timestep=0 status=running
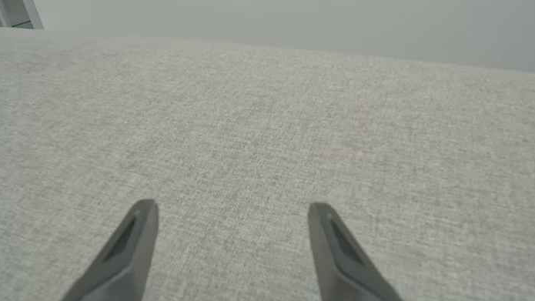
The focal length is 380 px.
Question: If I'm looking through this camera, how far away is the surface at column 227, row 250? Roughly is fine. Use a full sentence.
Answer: In this image, the depth of the surface at column 227, row 250 is roughly 5 inches.

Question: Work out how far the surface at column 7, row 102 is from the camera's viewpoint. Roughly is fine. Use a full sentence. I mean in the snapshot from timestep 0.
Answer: Measured from the camera, the surface at column 7, row 102 is 8 inches away.

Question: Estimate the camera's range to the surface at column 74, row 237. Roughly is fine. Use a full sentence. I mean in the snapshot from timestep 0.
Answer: The image puts the surface at column 74, row 237 at a depth of 5 inches.

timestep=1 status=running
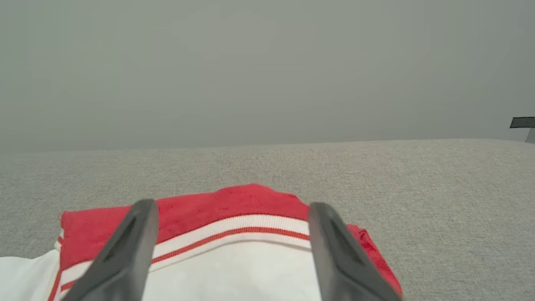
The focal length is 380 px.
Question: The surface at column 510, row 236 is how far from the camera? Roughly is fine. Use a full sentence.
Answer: Relative to the camera, the surface at column 510, row 236 sits at a depth of 12 inches.

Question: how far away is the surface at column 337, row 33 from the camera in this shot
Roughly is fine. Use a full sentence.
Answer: By my estimate, the surface at column 337, row 33 is 24 inches from the camera.

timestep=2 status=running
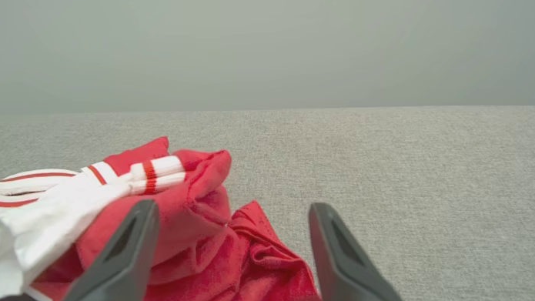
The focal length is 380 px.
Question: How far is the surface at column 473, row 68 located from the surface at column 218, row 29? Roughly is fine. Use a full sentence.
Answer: The actual distance between the surface at column 473, row 68 and the surface at column 218, row 29 is close to 15 inches.

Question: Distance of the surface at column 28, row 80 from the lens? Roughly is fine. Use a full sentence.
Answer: The range from the camera to the surface at column 28, row 80 is 26 inches.

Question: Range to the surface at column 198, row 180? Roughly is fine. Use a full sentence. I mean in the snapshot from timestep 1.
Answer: By my estimate, the surface at column 198, row 180 is 15 inches from the camera.

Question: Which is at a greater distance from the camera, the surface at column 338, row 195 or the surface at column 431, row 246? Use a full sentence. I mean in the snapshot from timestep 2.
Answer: As for the surface at column 338, row 195 and the surface at column 431, row 246, the farther away is the surface at column 338, row 195.

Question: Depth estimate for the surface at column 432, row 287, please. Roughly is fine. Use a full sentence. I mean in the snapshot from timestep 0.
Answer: The surface at column 432, row 287 is at a depth of 5 inches.

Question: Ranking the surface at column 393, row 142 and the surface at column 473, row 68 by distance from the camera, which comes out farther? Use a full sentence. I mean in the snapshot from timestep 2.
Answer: Between the surface at column 393, row 142 and the surface at column 473, row 68, the object deeper in the scene is the surface at column 473, row 68.

